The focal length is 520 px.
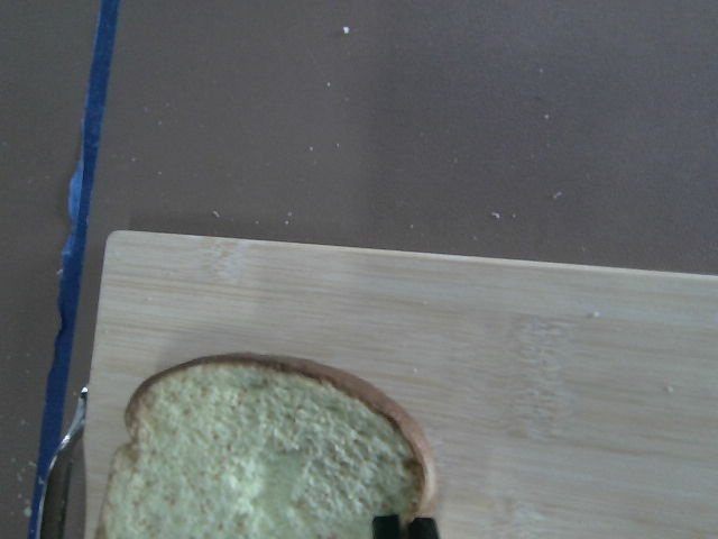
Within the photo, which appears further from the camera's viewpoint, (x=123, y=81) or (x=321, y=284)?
(x=123, y=81)

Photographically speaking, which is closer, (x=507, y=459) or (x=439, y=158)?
(x=507, y=459)

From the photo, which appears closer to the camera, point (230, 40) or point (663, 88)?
point (663, 88)

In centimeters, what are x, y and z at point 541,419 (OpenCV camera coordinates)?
(5.7, 4.8, 16.3)

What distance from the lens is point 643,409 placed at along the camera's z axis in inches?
6.20

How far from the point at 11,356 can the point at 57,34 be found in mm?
146

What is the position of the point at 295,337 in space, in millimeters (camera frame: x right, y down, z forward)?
(-23, 25, 183)

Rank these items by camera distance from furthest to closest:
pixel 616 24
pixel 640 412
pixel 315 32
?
pixel 315 32, pixel 616 24, pixel 640 412

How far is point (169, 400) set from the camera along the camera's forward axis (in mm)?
174

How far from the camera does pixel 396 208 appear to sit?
194mm

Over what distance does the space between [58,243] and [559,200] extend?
207 mm

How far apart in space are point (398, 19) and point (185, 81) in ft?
0.30

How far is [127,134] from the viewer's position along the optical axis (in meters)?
0.22

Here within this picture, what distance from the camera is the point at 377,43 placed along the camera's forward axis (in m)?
0.20

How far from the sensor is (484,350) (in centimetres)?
16.9

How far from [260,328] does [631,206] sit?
13.5 centimetres

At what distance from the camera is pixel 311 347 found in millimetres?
182

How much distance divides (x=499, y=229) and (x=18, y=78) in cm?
22.6

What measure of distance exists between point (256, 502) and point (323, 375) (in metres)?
0.04

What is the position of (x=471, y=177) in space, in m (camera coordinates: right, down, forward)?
(0.041, -0.033, 0.189)

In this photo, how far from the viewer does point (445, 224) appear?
0.623ft

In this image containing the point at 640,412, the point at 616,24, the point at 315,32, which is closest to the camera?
the point at 640,412

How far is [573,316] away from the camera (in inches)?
6.46
